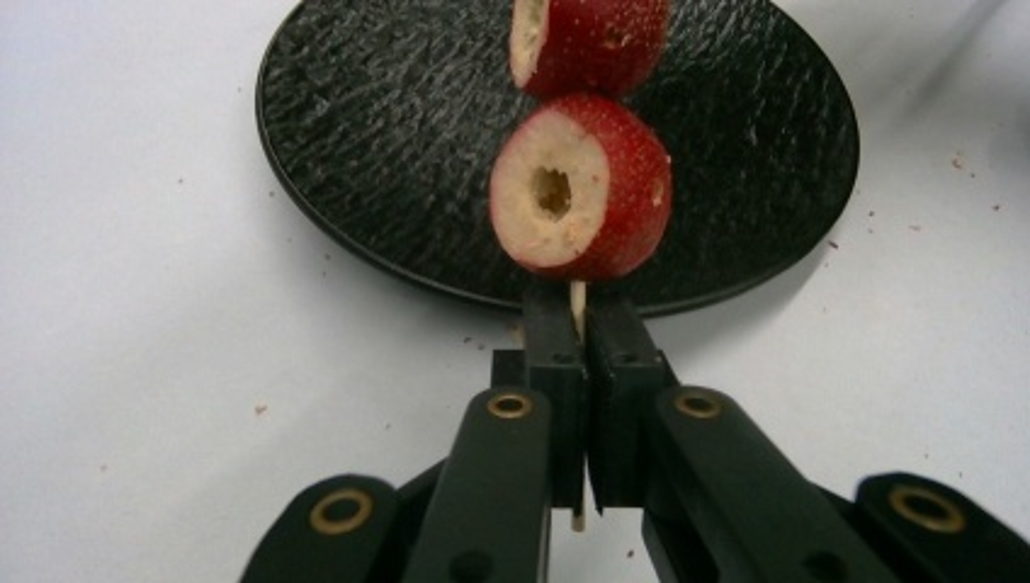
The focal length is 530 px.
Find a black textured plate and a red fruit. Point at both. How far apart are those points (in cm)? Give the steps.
Black textured plate: at (392, 103), depth ≈ 18.7 cm
Red fruit: at (581, 178), depth ≈ 8.3 cm
Gap across the image ≈ 7.3 cm
Depth gap = 18.7 − 8.3 = 10.4 cm
Distance = √(gap across the image² + depth gap²) = √(7.3² + 10.4²) = 12.7 cm
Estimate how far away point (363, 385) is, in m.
0.143
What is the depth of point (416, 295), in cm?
15.9
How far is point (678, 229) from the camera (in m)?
0.160
